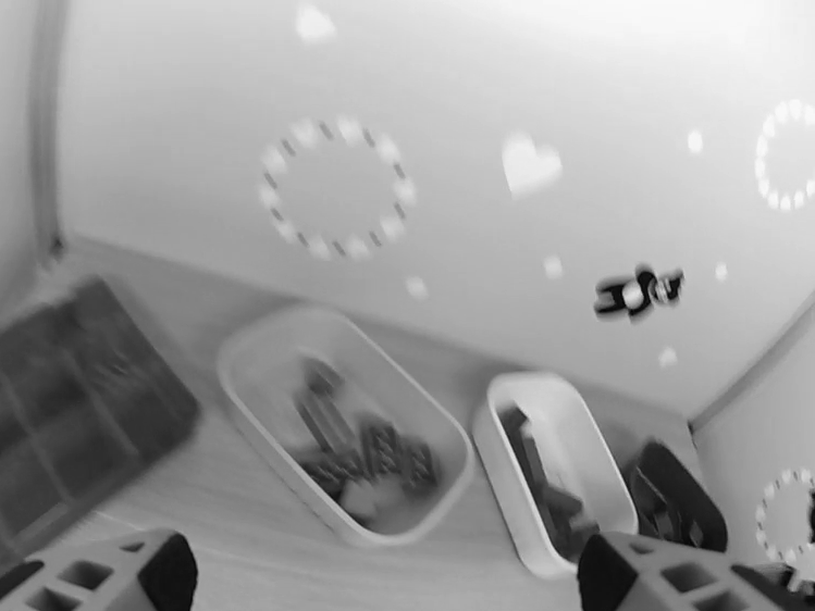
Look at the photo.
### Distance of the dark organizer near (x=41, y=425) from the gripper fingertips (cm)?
35 centimetres.

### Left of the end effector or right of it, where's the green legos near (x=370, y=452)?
Left.

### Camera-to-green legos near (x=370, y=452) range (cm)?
44 centimetres.

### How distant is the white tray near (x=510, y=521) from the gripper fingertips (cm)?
41 centimetres.

